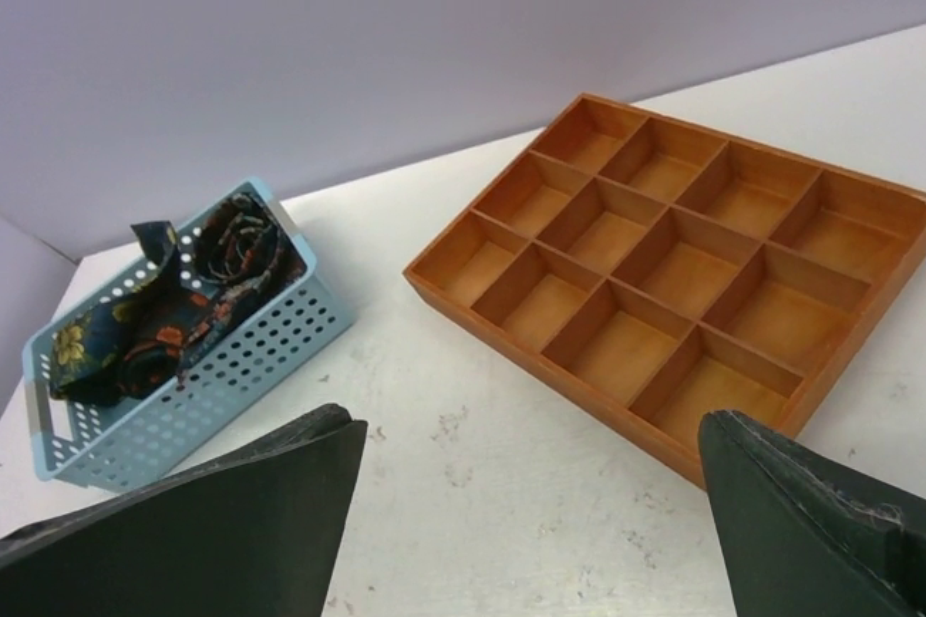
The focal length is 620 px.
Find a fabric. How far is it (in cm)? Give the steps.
Pixel: (138, 337)
Edges: (50, 394), (266, 209)
Apparent size = √((266 - 50)² + (394 - 209)²) = 284 px
Physical size ≈ 26.9 cm
Distance from the camera = focal length × physical size / apparent size = 620 × 26.9 / 284 = 58.7 cm
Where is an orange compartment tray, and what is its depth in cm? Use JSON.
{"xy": [674, 263], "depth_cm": 52.0}
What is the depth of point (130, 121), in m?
0.679
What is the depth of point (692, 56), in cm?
62.0
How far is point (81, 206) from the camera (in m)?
0.785
